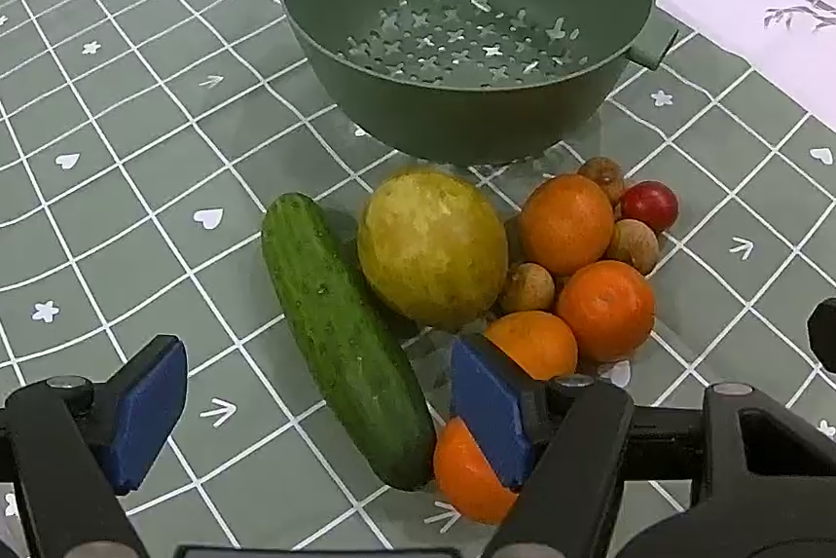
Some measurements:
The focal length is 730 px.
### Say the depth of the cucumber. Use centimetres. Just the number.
28.1

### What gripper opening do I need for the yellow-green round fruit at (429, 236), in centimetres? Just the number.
6.5

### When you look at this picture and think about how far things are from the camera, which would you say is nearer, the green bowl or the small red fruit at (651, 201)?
small red fruit

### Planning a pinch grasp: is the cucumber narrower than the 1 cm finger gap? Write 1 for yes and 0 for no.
0

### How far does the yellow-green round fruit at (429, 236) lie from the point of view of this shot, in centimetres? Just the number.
28.4

